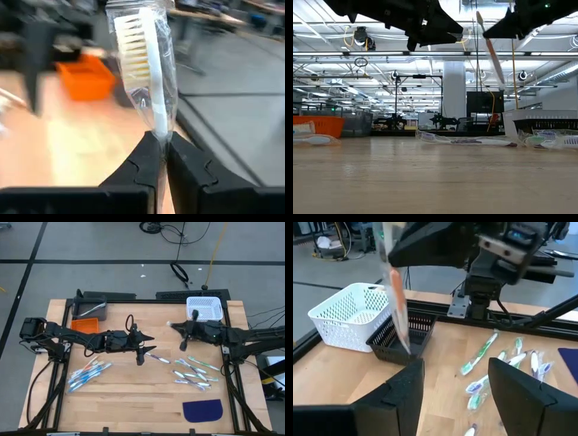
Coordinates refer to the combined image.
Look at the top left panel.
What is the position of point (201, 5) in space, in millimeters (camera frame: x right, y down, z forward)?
(726, -1252, 2722)

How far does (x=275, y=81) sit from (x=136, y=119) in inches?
147.48

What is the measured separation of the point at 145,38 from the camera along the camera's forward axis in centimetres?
8.5

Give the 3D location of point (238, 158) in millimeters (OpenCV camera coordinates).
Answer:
(779, 422, 1837)

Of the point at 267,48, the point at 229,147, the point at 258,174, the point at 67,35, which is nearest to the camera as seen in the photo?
the point at 67,35

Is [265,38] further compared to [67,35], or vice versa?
[265,38]

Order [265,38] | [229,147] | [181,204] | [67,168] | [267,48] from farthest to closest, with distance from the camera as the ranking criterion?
[265,38], [267,48], [229,147], [67,168], [181,204]

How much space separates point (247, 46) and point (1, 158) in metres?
5.50

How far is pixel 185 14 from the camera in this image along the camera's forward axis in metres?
2.44

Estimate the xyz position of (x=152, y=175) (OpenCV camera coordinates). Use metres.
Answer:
(0.003, 0.019, 0.064)

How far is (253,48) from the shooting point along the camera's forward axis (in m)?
5.00

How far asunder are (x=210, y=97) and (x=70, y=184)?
245.3cm

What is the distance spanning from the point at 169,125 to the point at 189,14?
264.1cm

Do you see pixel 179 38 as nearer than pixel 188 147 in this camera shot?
No

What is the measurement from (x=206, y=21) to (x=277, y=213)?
125.77 inches

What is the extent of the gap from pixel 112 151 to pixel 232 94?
8.857 ft

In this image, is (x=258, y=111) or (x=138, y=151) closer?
(x=138, y=151)

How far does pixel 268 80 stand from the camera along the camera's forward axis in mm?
3566

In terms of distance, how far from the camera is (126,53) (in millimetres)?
87

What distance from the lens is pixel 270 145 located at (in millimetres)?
2116

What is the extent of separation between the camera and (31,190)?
35 millimetres

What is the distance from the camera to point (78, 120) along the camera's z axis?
1.590 ft

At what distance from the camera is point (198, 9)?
8.529 ft
